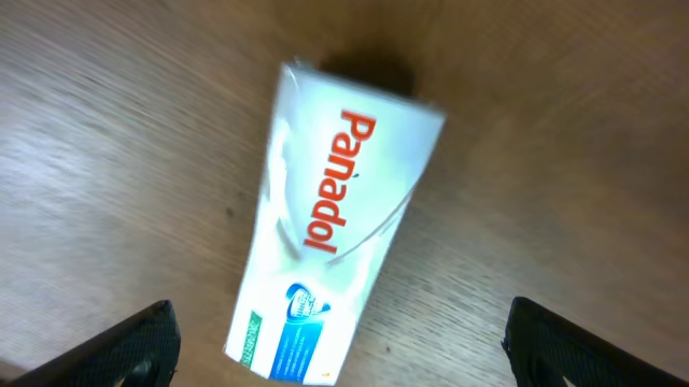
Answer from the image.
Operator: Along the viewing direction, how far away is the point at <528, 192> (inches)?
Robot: 5.6 in.
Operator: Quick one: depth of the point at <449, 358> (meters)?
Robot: 0.176 m.
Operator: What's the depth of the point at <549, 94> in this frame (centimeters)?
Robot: 12.8 cm.
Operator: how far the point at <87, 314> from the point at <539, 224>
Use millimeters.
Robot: 221 mm.
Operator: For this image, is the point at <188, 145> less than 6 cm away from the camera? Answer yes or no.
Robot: No.
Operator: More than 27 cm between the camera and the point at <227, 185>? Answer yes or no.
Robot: No.
